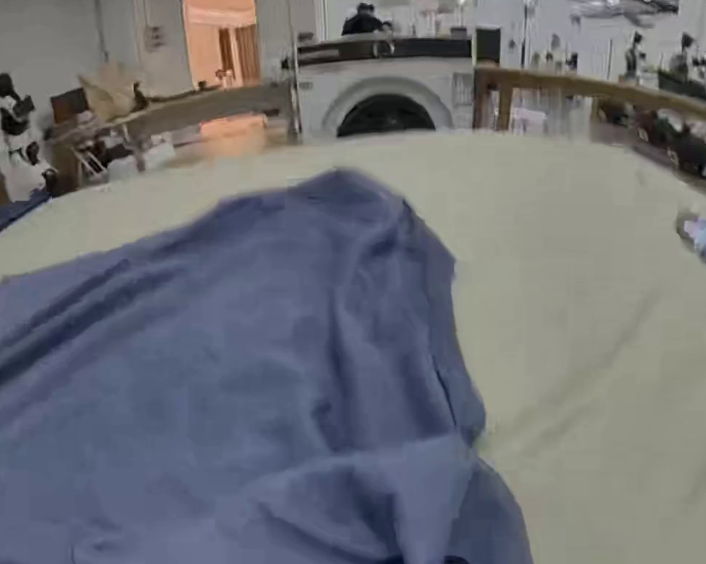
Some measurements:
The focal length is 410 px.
When the surface at (x=157, y=506) and the surface at (x=604, y=266) are compared by camera distance, the farther is the surface at (x=604, y=266).
The camera is separated from the surface at (x=481, y=76) by 127 cm.
The distance from the camera to the surface at (x=254, y=72) comes out to 591 cm.
From the lens, the surface at (x=334, y=471) is about 15 cm away.
